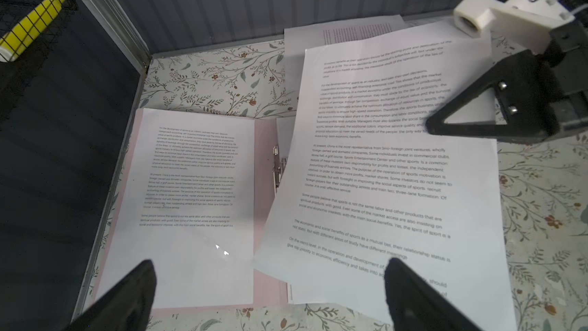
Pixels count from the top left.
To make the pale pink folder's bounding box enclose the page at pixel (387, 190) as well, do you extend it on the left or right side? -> right
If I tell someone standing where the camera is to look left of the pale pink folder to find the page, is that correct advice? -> no
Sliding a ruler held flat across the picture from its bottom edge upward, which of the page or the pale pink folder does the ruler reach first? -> the pale pink folder
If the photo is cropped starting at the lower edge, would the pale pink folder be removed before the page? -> yes
